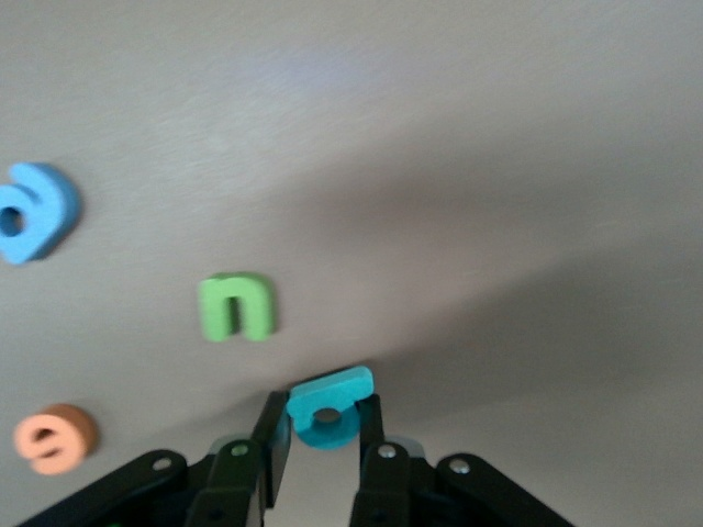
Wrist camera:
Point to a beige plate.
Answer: not in frame
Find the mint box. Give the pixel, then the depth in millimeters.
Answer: not visible
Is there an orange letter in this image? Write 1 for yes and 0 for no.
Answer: 1
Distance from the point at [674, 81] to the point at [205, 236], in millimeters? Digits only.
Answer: 169
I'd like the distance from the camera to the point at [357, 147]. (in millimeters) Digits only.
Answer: 147
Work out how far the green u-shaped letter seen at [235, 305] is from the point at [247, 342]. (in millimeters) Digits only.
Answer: 15
